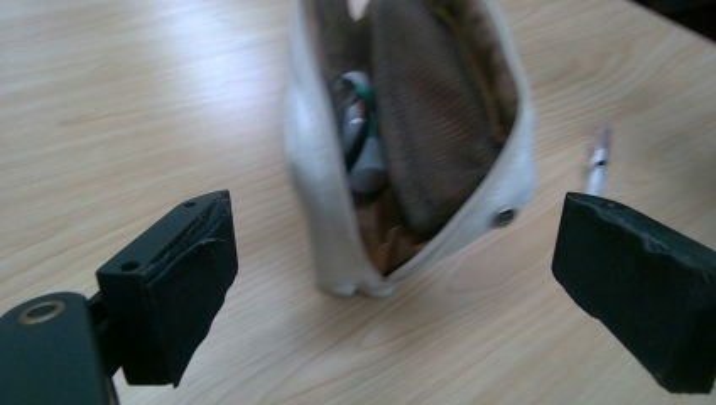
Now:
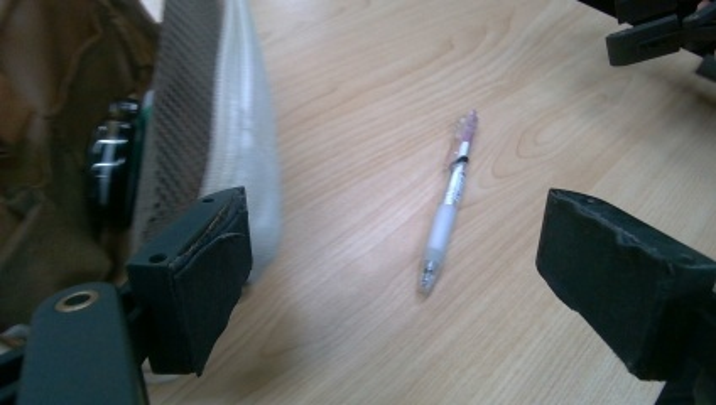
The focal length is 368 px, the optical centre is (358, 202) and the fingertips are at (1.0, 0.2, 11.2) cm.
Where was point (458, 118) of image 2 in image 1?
[591, 129]
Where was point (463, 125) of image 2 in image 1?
[600, 134]
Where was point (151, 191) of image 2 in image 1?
[397, 147]
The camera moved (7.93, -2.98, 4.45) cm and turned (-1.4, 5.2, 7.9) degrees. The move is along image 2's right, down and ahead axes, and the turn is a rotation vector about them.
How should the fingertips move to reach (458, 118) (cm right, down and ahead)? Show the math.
Same point in image 1: (591, 129)
Lens distortion: small
Corrected for the turn = (591, 129) rotated by (1.4, -5.2, -7.9) degrees = (536, 96)
Parallax in x = 536 - 458 = 78 px
Pixels from centre = 536 - 358 = 178 px
Depth = (focal length × move right - pixels from centre × move ahead) / parallax = (368 × 7.93 - 178 × 4.45) / 78 = (2918.24 - 792.1) / 78 = 2126.14 / 78 = 27.3 cm
Right of the camera = (x - centre x) × depth / focal length = (458 - 358) × 27.3 / 368 = 7.4 cm
Down from the camera = (y - centre y) × depth / focal length = (118 - 202) × 27.3 / 368 = -6.2 cm
Offset = (right, down, depth) - fingertips = (7.4, -6.2, 27.3) - (1.0, 0.2, 11.2) = (6.4, -6.4, 16.1) cm
Between the fingers? no
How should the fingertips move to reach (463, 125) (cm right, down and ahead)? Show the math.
Same point in image 1: (600, 134)
Lens distortion: small
Corrected for the turn = (600, 134) rotated by (1.4, -5.2, -7.9) degrees = (545, 99)
Parallax in x = 545 - 463 = 82 px
Pixels from centre = 545 - 358 = 187 px
Depth = (focal length × move right - pixels from centre × move ahead) / parallax = (368 × 7.93 - 187 × 4.45) / 82 = (2918.24 - 832.15) / 82 = 2086.09 / 82 = 25.4 cm
Right of the camera = (x - centre x) × depth / focal length = (463 - 358) × 25.4 / 368 = 7.2 cm
Down from the camera = (y - centre y) × depth / focal length = (125 - 202) × 25.4 / 368 = -5.3 cm
Offset = (right, down, depth) - fingertips = (7.2, -5.3, 25.4) - (1.0, 0.2, 11.2) = (6.2, -5.5, 14.2) cm
Between the fingers? no
